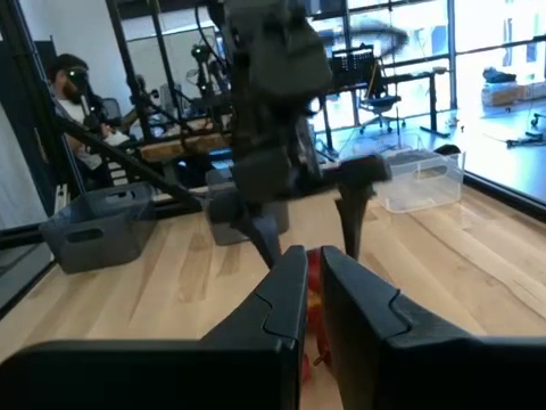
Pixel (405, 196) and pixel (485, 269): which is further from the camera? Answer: Pixel (405, 196).
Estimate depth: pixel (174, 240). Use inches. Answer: 25.4 in.
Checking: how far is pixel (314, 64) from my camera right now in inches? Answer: 11.2 in.
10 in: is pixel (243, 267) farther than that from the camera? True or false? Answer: True.
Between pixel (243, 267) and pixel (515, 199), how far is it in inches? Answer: 16.1 in.
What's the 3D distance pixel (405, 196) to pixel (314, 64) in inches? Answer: 14.2 in.
